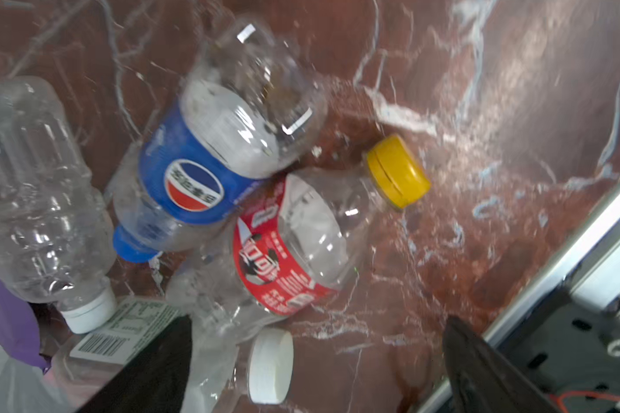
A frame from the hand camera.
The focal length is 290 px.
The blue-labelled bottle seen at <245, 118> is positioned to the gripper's left.
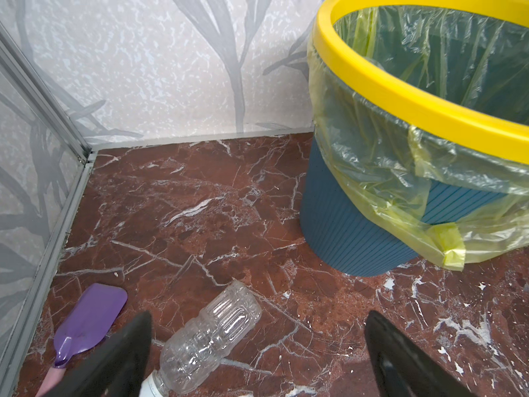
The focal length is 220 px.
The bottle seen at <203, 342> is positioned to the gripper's left.
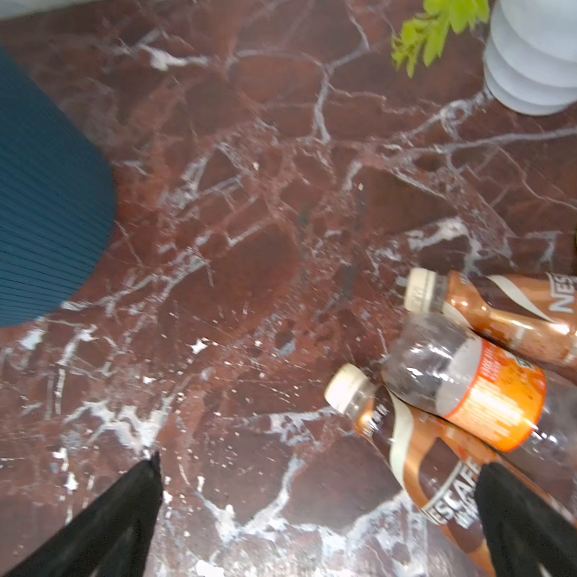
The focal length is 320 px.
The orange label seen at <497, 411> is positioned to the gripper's right.
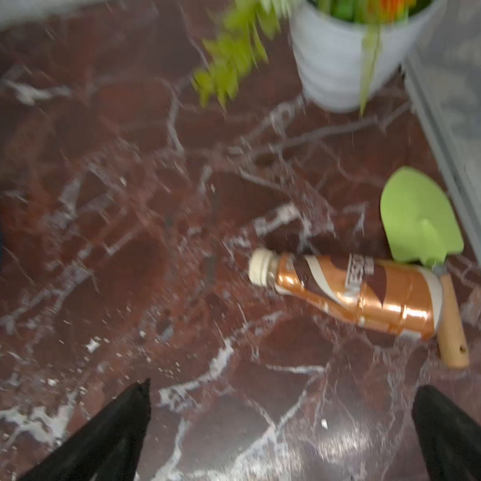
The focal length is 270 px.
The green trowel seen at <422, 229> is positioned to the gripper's right.
